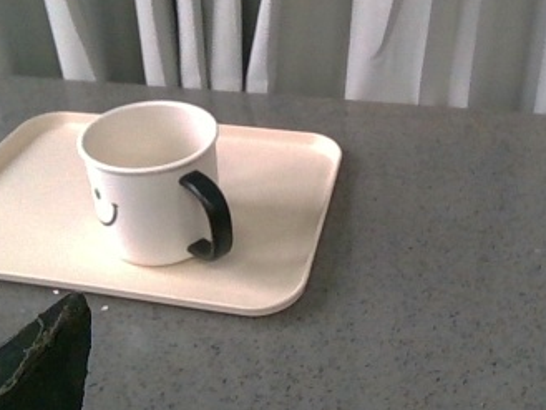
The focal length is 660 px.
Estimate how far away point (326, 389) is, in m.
0.380
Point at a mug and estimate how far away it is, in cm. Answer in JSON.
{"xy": [141, 151], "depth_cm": 49.2}
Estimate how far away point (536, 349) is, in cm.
40.4
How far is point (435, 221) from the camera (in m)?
0.514
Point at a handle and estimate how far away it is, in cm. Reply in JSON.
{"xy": [198, 183], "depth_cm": 42.5}
